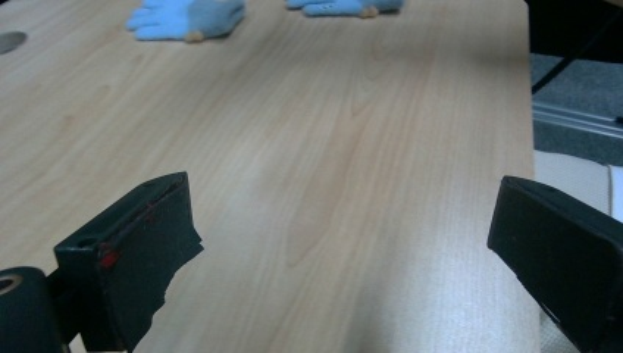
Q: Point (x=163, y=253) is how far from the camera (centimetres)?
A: 7.6 centimetres
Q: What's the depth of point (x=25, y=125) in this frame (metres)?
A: 0.259 metres
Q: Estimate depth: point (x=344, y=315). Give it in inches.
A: 6.4 inches
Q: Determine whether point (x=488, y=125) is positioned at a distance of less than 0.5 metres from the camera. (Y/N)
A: Y
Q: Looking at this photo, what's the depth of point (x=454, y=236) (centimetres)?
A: 18.5 centimetres
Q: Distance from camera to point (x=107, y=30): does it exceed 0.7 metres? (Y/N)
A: N
